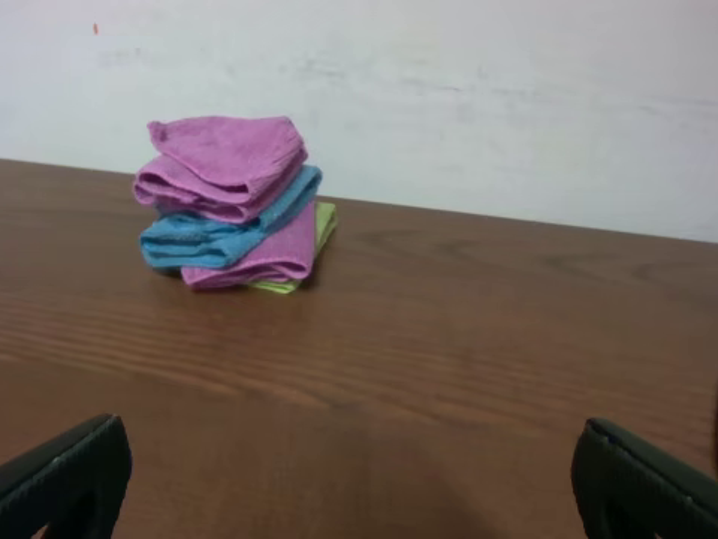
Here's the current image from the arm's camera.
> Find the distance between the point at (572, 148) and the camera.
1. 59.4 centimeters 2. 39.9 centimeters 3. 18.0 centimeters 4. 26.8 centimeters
1
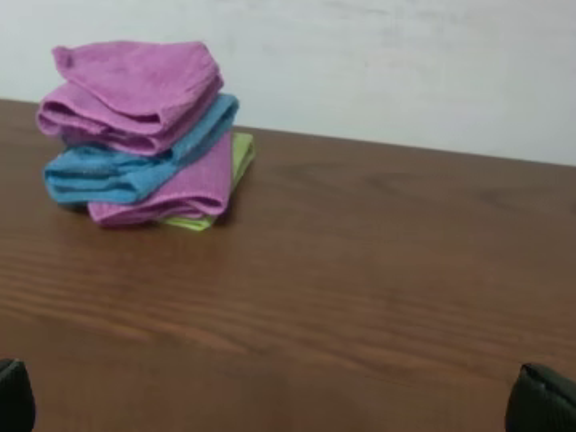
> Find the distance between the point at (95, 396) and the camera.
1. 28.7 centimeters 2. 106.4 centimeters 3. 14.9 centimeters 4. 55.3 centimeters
1
